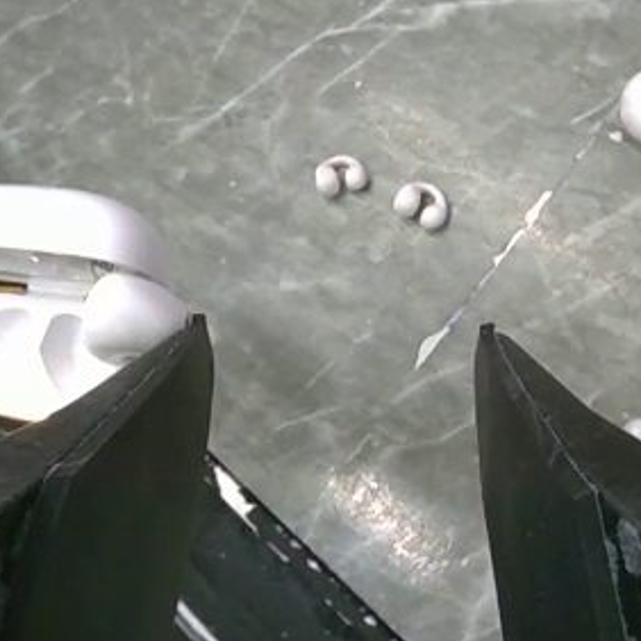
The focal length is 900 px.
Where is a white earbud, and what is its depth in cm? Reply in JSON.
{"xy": [421, 201], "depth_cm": 46.4}
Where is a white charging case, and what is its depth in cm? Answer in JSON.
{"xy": [82, 301], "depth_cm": 16.3}
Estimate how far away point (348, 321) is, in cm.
46.3
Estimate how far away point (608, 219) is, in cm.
43.6
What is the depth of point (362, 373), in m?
0.454
